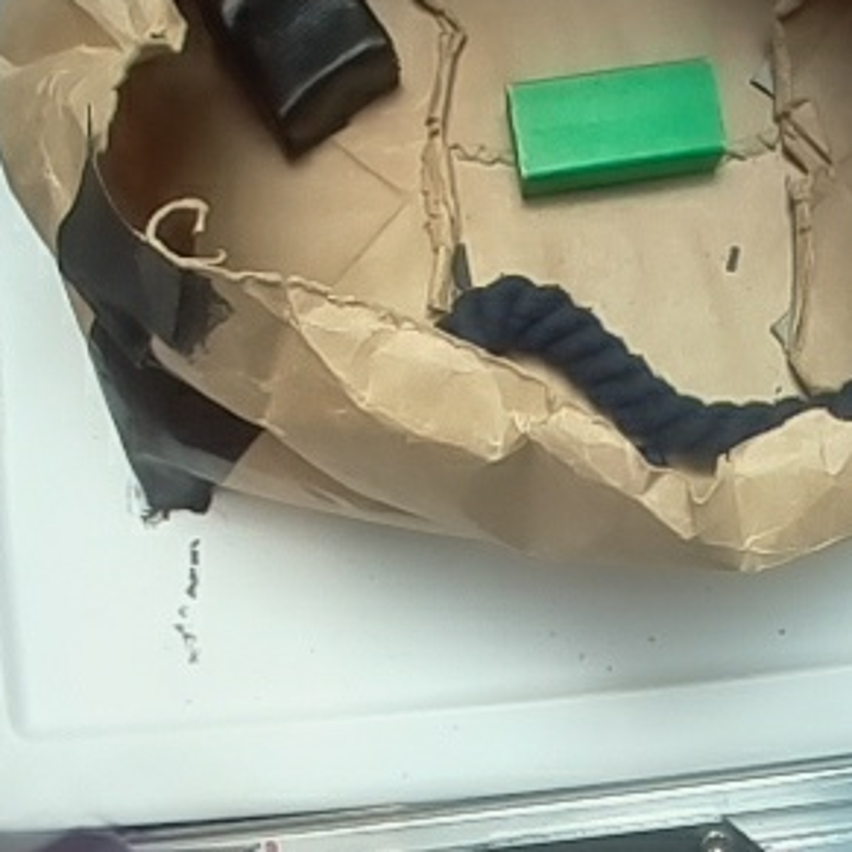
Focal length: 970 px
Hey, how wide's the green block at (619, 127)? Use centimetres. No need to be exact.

Around 3 centimetres

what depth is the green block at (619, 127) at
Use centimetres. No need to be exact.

Around 28 centimetres

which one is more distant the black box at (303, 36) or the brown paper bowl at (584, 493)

The black box

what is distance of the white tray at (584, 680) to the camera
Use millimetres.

Around 285 millimetres

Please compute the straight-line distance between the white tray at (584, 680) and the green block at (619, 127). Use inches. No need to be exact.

Around 6 inches

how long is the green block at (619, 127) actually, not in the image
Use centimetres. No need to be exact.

Around 6 centimetres

